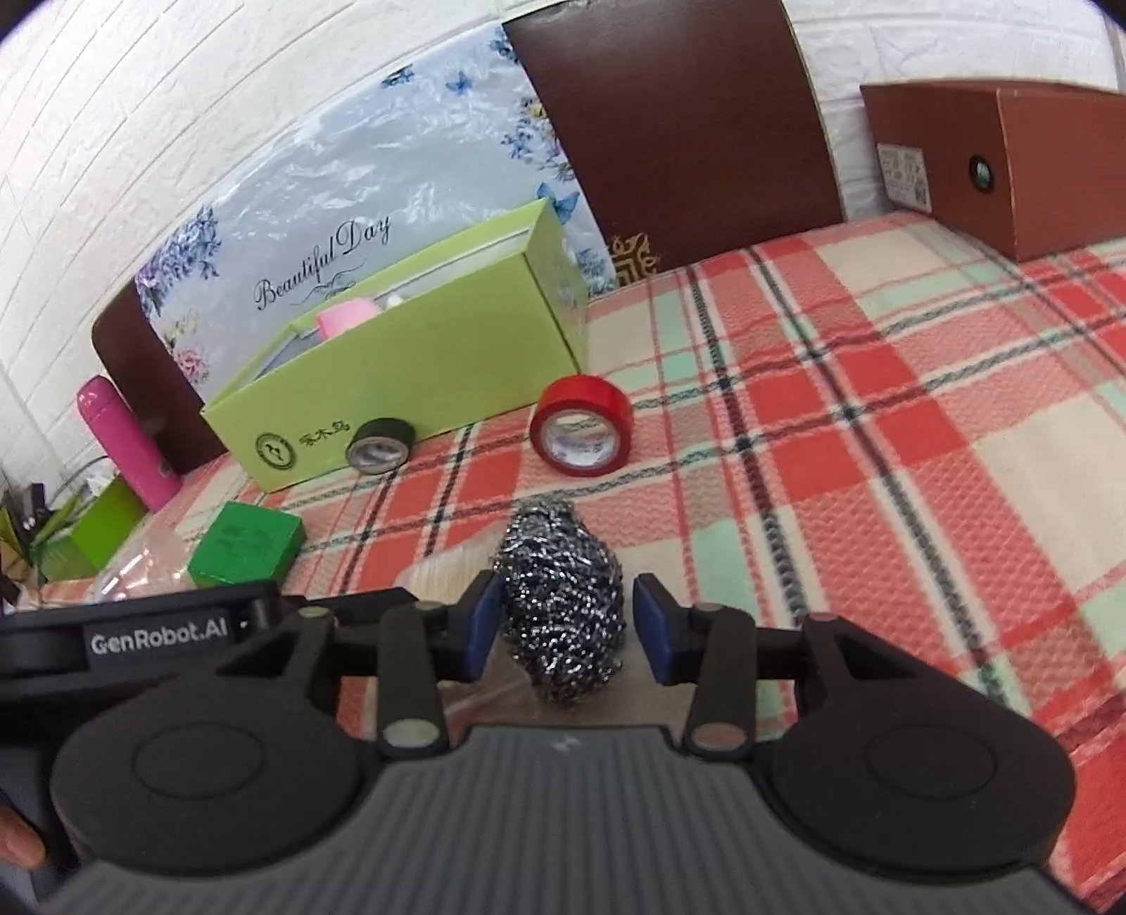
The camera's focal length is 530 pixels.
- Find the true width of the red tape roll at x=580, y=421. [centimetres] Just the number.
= 4.4
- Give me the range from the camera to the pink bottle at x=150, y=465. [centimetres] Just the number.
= 51.8
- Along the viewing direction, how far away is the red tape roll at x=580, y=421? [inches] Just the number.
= 9.0
